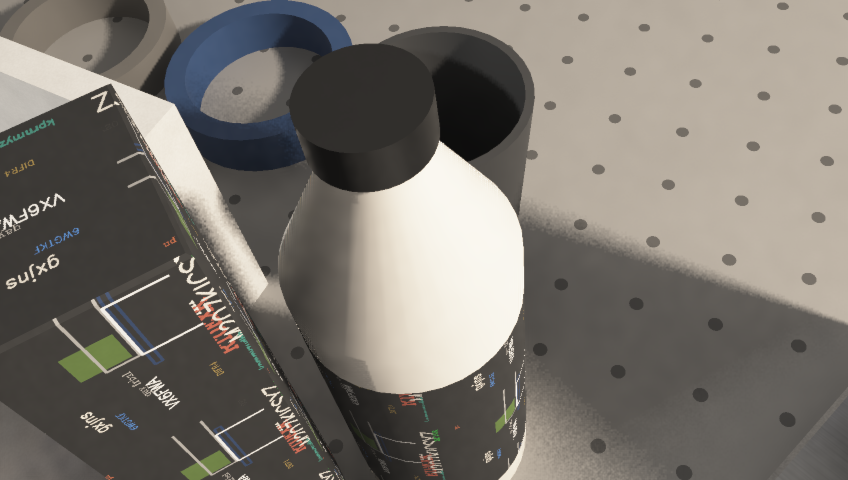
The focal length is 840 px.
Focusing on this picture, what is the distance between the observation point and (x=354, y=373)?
8.41 inches

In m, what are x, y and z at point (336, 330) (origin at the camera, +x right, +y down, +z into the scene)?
(-0.021, 0.022, 0.202)

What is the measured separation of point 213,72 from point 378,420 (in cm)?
27.5

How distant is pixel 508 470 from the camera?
12.14 inches

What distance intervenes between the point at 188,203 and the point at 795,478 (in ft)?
0.784

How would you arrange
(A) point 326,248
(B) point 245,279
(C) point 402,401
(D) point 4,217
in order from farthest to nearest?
1. (B) point 245,279
2. (C) point 402,401
3. (A) point 326,248
4. (D) point 4,217

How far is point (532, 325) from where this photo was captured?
13.92 inches

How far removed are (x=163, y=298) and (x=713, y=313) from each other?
266 mm

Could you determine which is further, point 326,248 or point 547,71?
point 547,71

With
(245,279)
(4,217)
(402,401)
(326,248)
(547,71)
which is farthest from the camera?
(547,71)

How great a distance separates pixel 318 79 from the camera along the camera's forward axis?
0.573 feet

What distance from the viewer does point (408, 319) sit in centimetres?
19.6

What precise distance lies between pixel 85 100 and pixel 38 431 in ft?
0.540

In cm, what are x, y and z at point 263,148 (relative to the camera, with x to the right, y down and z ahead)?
(-7.7, -4.4, 40.1)

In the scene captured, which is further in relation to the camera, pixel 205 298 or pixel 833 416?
pixel 833 416

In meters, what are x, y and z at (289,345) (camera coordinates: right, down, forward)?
(-0.058, 0.045, 0.361)

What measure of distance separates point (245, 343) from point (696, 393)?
0.224 meters

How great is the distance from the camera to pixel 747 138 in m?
0.395

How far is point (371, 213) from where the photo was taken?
18.2cm

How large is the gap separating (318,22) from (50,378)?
1.067ft

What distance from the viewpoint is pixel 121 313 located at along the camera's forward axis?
13.6cm

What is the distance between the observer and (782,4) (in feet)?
1.442

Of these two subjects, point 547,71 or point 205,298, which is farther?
point 547,71
